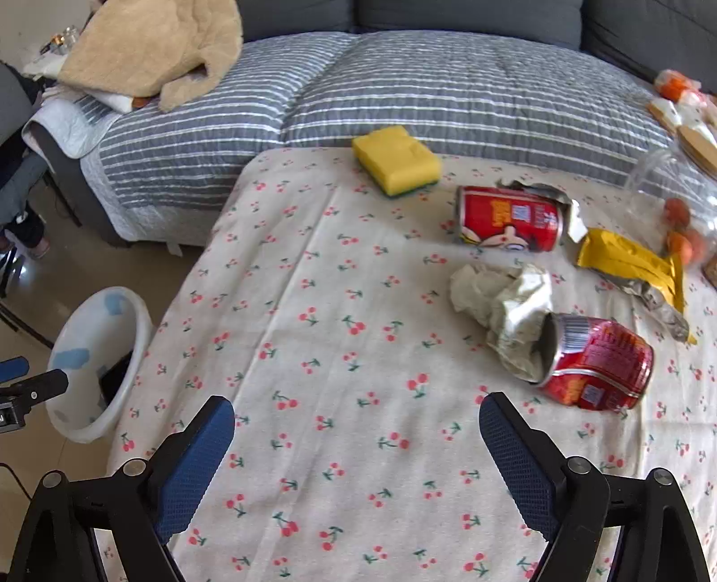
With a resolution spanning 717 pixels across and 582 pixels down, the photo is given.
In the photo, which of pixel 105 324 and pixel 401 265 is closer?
pixel 401 265

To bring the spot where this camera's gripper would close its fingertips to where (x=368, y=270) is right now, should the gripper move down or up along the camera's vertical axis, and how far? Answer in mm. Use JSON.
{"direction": "up", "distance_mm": 61}

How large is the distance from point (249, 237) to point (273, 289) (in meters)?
0.082

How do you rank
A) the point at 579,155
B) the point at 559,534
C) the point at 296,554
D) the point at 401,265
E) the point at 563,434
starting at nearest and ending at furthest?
the point at 559,534 < the point at 296,554 < the point at 563,434 < the point at 401,265 < the point at 579,155

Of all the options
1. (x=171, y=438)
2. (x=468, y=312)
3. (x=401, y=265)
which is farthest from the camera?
(x=401, y=265)

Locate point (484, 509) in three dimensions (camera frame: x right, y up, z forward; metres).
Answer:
(0.075, -0.126, 0.160)

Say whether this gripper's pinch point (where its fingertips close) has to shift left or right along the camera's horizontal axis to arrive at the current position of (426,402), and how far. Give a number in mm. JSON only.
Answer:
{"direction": "right", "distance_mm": 42}

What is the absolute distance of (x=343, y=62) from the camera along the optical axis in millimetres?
484

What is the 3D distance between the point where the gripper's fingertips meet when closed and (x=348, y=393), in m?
0.087

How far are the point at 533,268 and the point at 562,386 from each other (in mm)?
82

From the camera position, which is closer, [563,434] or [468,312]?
[563,434]

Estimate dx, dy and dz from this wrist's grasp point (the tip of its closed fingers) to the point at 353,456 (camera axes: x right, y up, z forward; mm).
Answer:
(-5, -60, 59)

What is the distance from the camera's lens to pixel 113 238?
0.766 meters

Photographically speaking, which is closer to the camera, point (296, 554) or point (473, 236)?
point (296, 554)

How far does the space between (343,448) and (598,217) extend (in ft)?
1.052

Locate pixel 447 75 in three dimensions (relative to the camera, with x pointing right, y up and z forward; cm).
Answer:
(12.0, 31.0, 36.4)

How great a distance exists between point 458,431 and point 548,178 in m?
0.283

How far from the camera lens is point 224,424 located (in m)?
0.098

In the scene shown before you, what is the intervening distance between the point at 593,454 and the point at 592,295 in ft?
0.432

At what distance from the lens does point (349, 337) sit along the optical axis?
23.4cm

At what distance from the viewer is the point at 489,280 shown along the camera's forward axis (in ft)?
0.712

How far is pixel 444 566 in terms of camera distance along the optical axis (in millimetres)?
143

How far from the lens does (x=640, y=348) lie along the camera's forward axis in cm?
15.0

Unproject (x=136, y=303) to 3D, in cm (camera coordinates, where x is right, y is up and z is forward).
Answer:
(-23.4, -0.2, 29.0)

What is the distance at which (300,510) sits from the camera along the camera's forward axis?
6.75 inches

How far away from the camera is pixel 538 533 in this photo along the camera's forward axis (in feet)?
0.471

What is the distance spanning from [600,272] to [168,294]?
2.639 ft
